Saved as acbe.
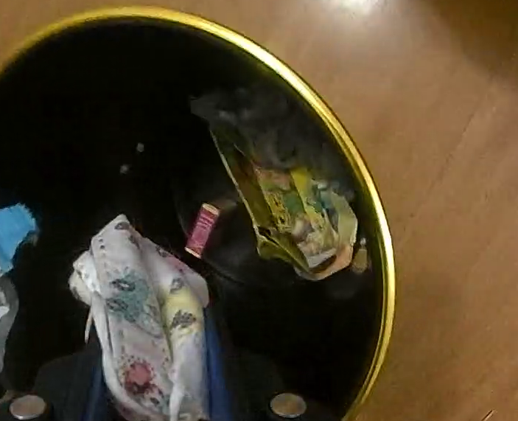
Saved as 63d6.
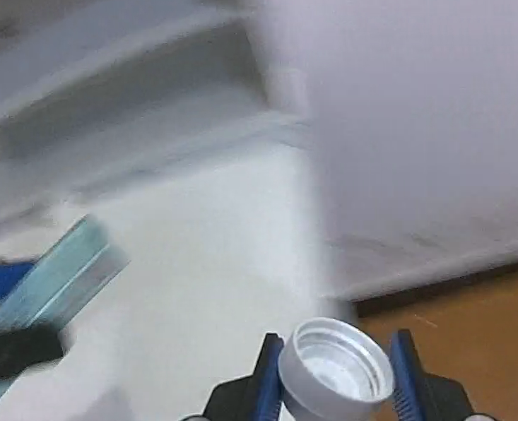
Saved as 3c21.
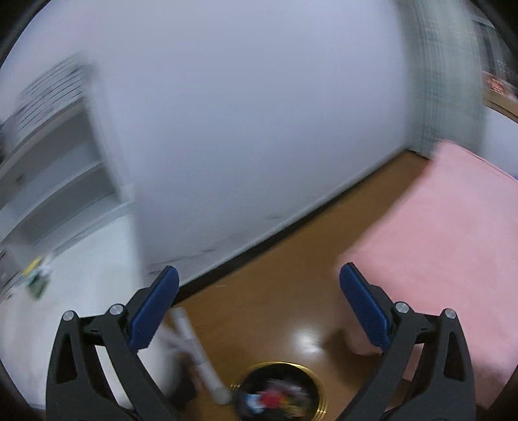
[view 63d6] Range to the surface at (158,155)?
Its depth is about 49.8 cm.
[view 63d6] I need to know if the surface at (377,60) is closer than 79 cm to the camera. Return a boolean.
true
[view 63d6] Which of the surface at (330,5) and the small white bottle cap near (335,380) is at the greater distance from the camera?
The surface at (330,5) is further away.
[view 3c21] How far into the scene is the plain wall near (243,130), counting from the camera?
I'd say 70.1 cm.
